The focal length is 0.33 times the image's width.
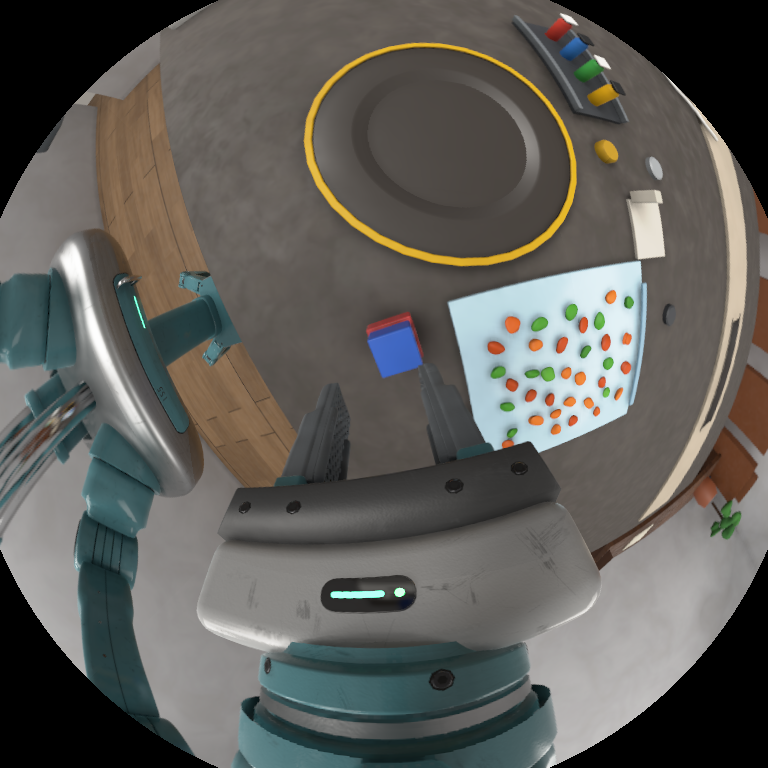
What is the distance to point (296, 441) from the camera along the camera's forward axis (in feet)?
0.341

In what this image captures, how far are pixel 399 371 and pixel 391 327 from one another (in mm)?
45

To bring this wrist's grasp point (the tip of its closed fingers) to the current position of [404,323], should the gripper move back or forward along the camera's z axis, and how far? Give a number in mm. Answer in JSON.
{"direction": "forward", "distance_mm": 92}

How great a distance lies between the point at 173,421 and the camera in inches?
10.69

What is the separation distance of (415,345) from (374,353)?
0.041m

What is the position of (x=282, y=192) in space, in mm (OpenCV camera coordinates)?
(-116, -219, 214)

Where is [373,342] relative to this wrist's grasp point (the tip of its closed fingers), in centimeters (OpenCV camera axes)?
(-0.9, -4.6, 8.6)

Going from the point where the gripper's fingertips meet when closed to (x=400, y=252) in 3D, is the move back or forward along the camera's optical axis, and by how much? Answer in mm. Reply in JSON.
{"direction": "forward", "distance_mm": 81}

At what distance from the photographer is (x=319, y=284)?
271 mm

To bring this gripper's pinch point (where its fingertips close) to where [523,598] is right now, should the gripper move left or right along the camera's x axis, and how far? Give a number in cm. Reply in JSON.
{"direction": "right", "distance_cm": 2.6}

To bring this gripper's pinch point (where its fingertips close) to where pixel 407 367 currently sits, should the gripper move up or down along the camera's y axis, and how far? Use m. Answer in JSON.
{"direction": "up", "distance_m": 0.022}

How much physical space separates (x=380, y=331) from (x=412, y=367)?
48 mm

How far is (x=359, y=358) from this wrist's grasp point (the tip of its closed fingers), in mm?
169

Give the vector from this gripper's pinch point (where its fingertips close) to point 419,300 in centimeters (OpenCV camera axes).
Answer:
(4.2, -10.2, 12.4)

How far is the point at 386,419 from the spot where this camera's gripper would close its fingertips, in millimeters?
213

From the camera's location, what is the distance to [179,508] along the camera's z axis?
3.474ft

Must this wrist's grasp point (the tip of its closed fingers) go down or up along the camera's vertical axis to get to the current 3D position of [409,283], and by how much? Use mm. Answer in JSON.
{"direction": "up", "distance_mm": 119}

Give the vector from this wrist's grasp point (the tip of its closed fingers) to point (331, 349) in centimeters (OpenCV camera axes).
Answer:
(-6.5, -4.9, 15.7)

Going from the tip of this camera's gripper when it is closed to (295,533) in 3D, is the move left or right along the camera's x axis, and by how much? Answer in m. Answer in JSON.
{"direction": "left", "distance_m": 0.021}

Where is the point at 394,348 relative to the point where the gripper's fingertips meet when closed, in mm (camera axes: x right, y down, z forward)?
(11, -40, 89)
